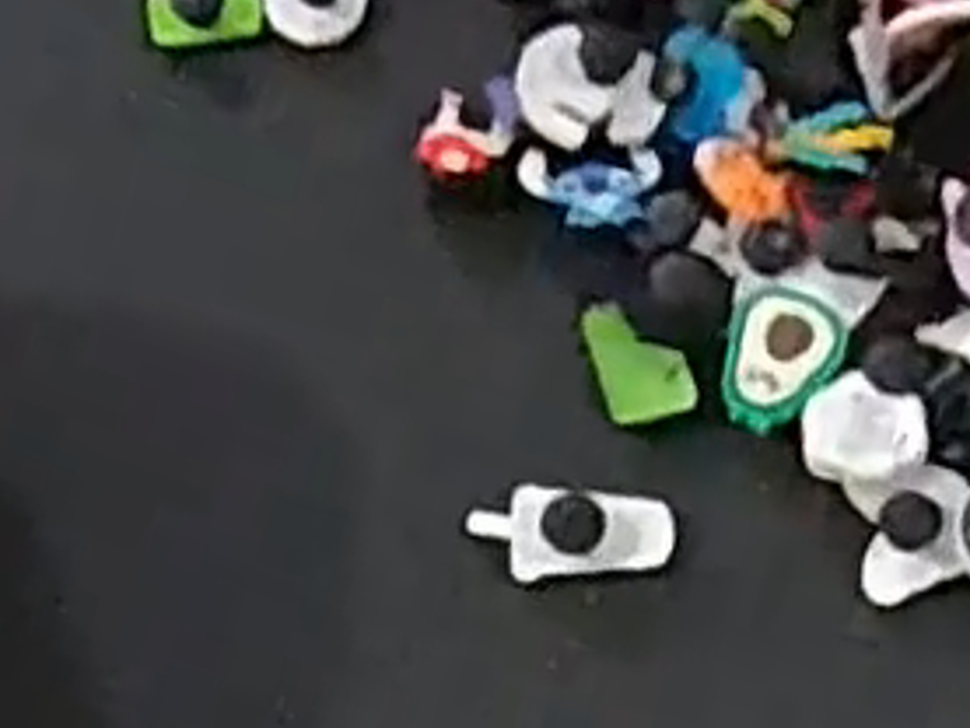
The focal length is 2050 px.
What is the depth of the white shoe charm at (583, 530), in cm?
37.1
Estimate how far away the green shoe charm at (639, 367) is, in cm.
38.7
